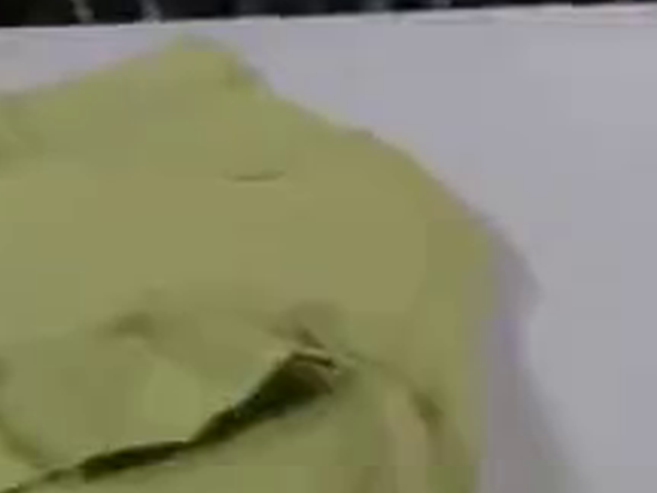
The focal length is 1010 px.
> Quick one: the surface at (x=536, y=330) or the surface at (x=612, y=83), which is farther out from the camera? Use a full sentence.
Of the pair the surface at (x=612, y=83) and the surface at (x=536, y=330), the one farther out is the surface at (x=612, y=83).
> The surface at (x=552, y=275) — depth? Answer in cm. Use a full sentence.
The depth at the surface at (x=552, y=275) is 35.2 centimeters.
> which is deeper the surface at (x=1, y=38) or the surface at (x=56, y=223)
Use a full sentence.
Seen from the camera, of the surface at (x=1, y=38) and the surface at (x=56, y=223) the further one is the surface at (x=1, y=38).
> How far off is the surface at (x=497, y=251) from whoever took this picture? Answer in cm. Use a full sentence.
The depth of the surface at (x=497, y=251) is 36.9 centimeters.
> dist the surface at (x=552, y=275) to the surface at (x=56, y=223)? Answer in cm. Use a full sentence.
A straight line from the surface at (x=552, y=275) to the surface at (x=56, y=223) would be 18.7 centimeters long.
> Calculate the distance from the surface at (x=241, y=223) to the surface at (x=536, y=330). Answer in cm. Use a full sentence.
The distance separating the surface at (x=241, y=223) and the surface at (x=536, y=330) is roughly 12.2 centimeters.
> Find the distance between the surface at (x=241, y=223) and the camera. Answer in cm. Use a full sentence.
The surface at (x=241, y=223) has a depth from the camera of 38.6 centimeters.
